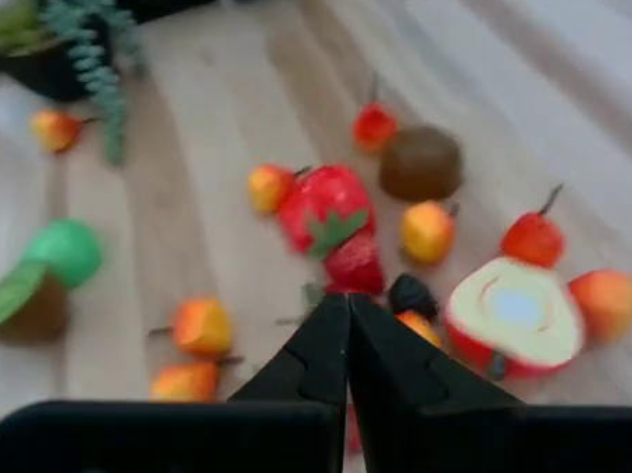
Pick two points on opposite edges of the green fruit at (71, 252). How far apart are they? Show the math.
Real size: about 4.1 cm
Edges: (39, 232), (97, 268)
Apparent size = sqrt((97 - 39)^2 + (268 - 232)^2) = 68 px
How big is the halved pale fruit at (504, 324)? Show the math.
Real size: about 5.7 cm
Edges: (457, 348), (569, 292)
Apparent size = sqrt((569 - 457)^2 + (348 - 292)^2) = 125 px
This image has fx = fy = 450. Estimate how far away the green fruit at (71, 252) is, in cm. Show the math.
Distance = focal length * real size / apparent size = 450 * 4.1 / 68 = 27.1 cm
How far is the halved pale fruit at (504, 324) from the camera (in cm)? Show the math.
Distance = focal length * real size / apparent size = 450 * 5.7 / 125 = 20.5 cm
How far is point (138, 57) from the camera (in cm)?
40.5
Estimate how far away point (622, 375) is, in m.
0.203
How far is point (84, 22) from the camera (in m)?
0.346
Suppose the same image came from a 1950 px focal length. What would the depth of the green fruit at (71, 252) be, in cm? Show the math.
Distance = focal length * real size / apparent size = 1950 * 4.1 / 68 = 117.6 cm
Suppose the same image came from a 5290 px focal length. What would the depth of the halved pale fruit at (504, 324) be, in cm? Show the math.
Distance = focal length * real size / apparent size = 5290 * 5.7 / 125 = 241.2 cm
